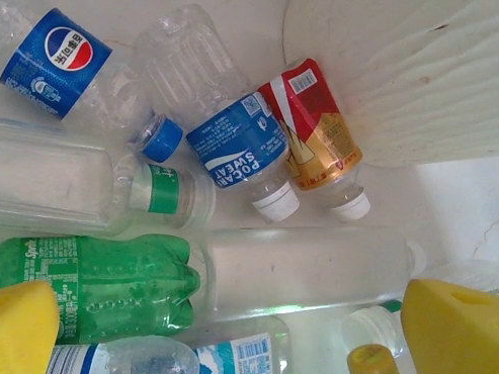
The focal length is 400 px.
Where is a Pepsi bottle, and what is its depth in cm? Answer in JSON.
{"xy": [55, 53], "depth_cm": 22.3}
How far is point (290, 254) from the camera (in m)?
0.264
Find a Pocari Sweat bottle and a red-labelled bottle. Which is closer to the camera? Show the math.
Pocari Sweat bottle: at (222, 128), depth ≈ 26.0 cm
Red-labelled bottle: at (318, 128), depth ≈ 29.4 cm
Depths: 26.0 < 29.4
Closer: Pocari Sweat bottle
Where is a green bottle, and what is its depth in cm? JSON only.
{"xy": [90, 285], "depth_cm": 20.7}
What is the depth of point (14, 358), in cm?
7.7
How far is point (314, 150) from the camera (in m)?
0.297
